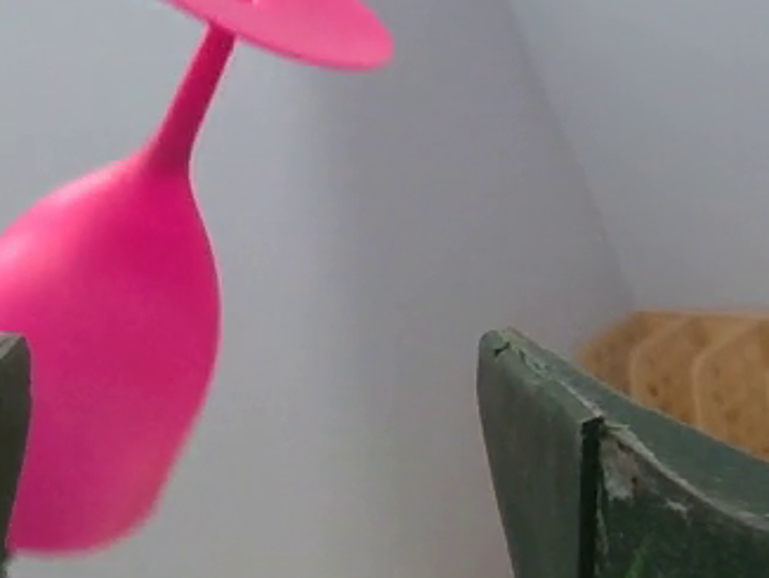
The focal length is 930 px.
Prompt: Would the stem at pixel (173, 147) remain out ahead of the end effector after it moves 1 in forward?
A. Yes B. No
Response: A. Yes

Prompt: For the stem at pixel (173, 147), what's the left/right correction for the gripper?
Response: 0.020 m left

